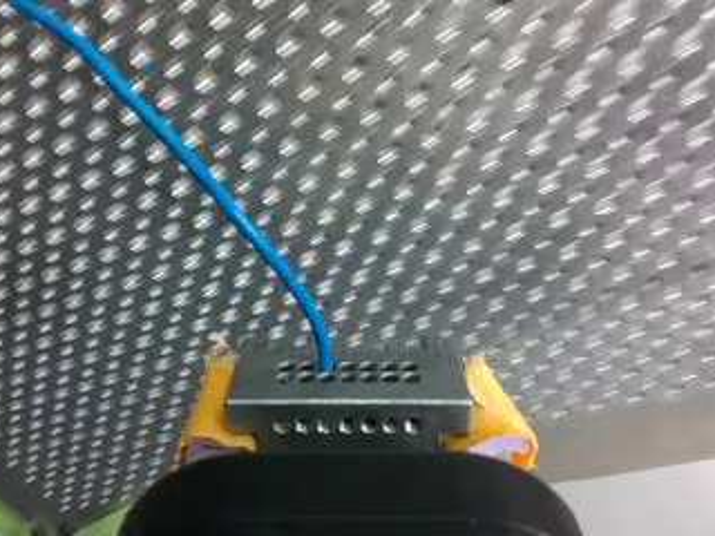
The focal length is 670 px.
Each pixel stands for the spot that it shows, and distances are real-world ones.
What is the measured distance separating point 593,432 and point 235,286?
22.6cm

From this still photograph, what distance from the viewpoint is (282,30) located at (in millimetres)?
271

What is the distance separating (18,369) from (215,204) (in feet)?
0.645

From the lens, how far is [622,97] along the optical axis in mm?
275

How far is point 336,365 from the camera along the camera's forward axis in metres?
0.116

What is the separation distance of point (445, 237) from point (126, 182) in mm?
156

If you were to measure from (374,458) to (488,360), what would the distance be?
0.296m

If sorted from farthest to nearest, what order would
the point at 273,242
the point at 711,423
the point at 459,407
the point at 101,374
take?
the point at 101,374, the point at 711,423, the point at 273,242, the point at 459,407

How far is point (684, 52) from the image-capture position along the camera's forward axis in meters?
0.262

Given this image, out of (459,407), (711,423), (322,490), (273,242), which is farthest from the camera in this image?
(711,423)

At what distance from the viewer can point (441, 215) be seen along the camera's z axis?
1.039 feet

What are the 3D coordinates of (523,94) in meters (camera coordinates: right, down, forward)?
(0.067, -0.070, 0.278)

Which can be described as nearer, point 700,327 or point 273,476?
point 273,476

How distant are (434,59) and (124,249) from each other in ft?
0.610

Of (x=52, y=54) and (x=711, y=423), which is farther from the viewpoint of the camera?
(x=711, y=423)

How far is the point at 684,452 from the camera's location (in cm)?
40.3

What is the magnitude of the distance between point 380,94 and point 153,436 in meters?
0.289

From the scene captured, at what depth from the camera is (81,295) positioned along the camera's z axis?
37.3 cm

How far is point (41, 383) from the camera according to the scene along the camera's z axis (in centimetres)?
42.5

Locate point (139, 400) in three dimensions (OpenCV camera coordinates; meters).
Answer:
(-0.140, 0.085, 0.426)

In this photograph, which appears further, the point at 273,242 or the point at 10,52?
the point at 273,242

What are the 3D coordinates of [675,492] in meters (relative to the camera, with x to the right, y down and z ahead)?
(0.203, 0.143, 0.434)

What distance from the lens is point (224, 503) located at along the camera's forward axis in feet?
0.258
